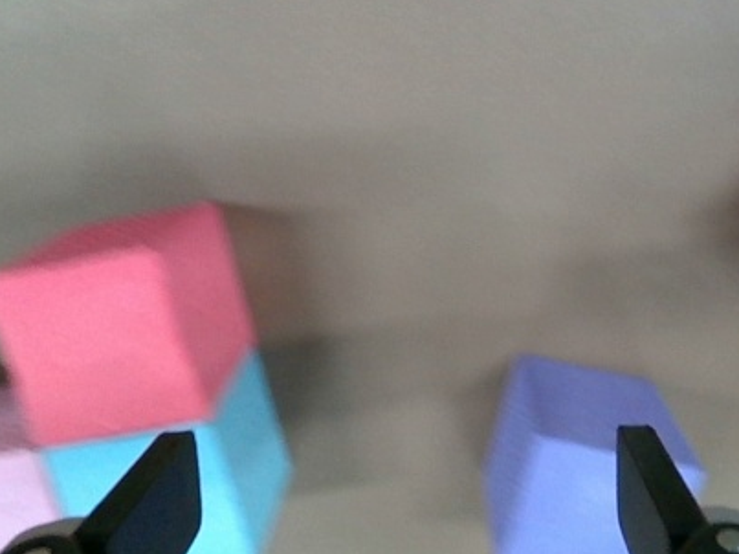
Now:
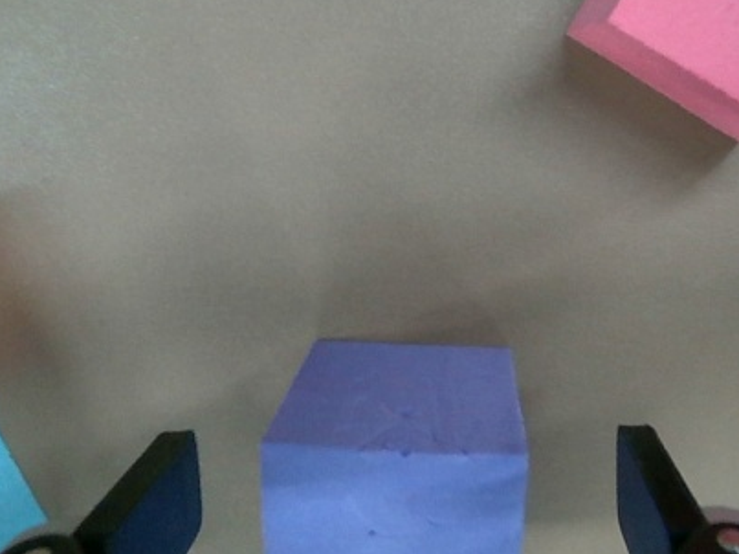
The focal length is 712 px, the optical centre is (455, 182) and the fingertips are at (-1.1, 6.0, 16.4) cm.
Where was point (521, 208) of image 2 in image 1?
[685, 287]
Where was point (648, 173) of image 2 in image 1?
out of view
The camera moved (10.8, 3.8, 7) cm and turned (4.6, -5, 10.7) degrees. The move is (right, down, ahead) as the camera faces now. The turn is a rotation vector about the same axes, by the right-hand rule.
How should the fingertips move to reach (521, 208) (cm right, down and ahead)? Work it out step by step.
Match in image 1: (685, 287)
Lens distortion: small
Without the rotation = (685, 287) rotated by (-4.6, 5, -10.7) degrees = (781, 298)
Shift in x = 781 - 521 = 260 px
Pixels from centre = 781 - 455 = 326 px
Depth = (focal length * move right - pixels from centre * move ahead) / shift = (712 * 10.8 - 326 * 7) / 260 = (7689.6 - 2282) / 260 = 5407.6 / 260 = 20.8 cm
Right of the camera = (x - centre x) * depth / focal length = (521 - 455) * 20.8 / 712 = 1.9 cm
Down from the camera = (y - centre y) * depth / focal length = (208 - 182) * 20.8 / 712 = 0.8 cm
From the fingertips = (right, down, depth) - fingertips = (1.9, 0.8, 20.8) - (-1.1, 6.0, 16.4) = (3.0, -5.2, 4.4) cm
If I closed now, would that point be between the fingertips? no
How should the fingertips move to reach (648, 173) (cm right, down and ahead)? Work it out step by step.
Match in image 1: out of view, so can't triangulate
Depth by eye: about 20.2 cm
Right of the camera = (x - centre x) * depth / focal length = (648 - 455) * 20.2 / 712 = 5.5 cm
Down from the camera = (y - centre y) * depth / focal length = (173 - 182) * 20.2 / 712 = -0.3 cm
From the fingertips = (right, down, depth) - fingertips = (5.5, -0.3, 20.2) - (-1.1, 6.0, 16.4) = (6.6, -6.3, 3.8) cm
If I closed now, would that point be between the fingertips? no
